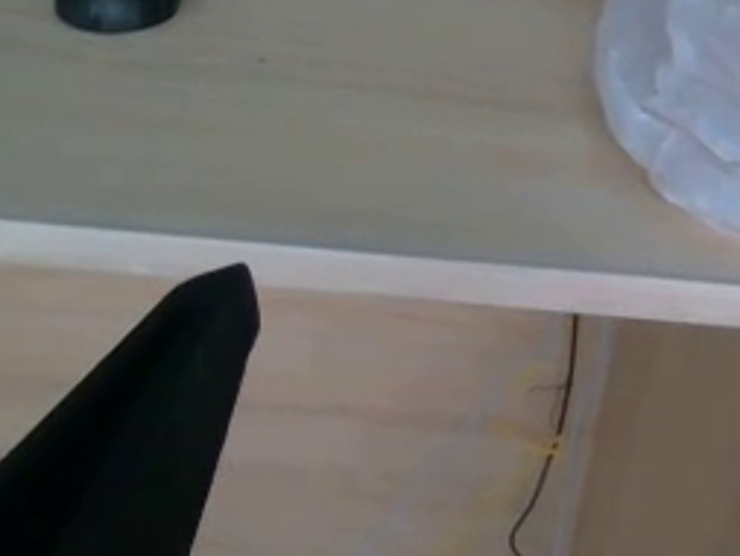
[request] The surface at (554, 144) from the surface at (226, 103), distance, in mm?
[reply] I get 130 millimeters.
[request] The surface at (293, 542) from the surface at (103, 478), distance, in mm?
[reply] I get 1185 millimeters.
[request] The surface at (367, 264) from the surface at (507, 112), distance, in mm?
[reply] I get 112 millimeters.
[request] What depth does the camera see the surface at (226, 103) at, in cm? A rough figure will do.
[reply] Around 40 centimeters.
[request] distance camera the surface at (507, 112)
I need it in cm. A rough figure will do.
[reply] 40 centimeters.
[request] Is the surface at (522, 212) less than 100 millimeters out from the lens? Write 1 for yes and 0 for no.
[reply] 0
